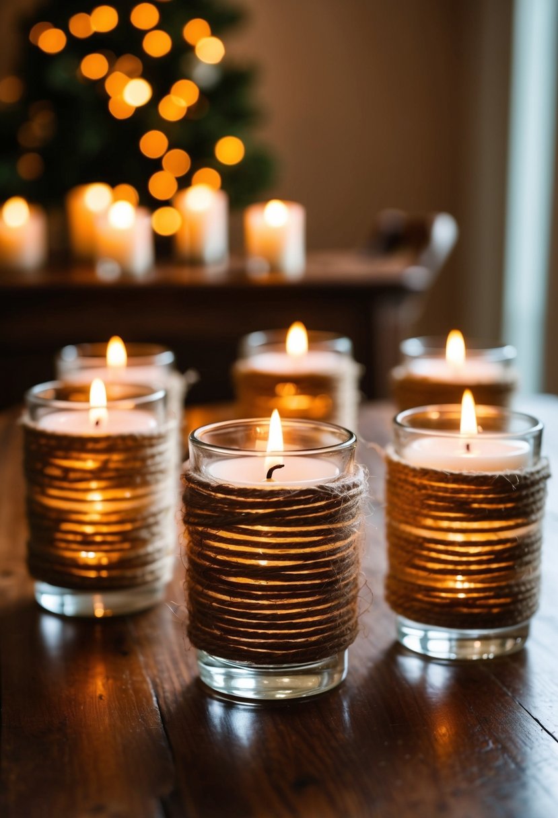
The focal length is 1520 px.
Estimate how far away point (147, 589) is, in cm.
66.2
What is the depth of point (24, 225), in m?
1.60
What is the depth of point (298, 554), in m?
0.56
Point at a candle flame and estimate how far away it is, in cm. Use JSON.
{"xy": [274, 442], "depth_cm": 59.5}
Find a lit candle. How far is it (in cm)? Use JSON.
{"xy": [273, 465], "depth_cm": 57.5}
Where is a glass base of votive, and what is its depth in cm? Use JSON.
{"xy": [270, 677], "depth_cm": 56.9}
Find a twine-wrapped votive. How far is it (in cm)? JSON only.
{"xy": [272, 557], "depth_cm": 56.3}
